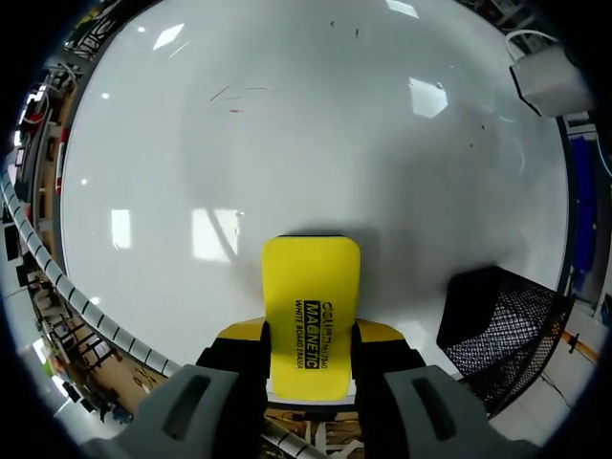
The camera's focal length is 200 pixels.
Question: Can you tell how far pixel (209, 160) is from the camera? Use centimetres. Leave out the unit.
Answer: 12.1

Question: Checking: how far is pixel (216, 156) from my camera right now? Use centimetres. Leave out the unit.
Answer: 12.1

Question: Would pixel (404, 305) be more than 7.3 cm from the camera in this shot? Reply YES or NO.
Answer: YES.

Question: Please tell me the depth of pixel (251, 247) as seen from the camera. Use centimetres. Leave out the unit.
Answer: 12.8

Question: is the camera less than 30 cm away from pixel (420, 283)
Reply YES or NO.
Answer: YES.

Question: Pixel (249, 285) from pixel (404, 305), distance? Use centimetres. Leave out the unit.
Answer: 11.5

